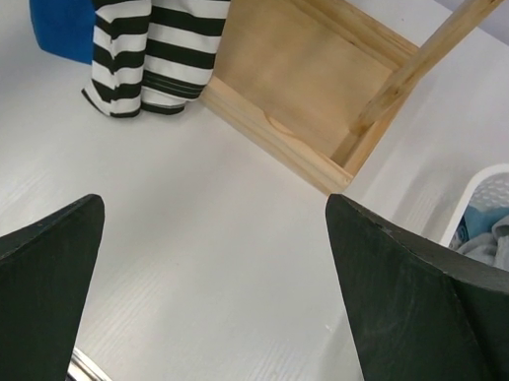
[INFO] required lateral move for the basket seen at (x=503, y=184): right
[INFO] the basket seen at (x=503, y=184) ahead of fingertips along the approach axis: 7 inches
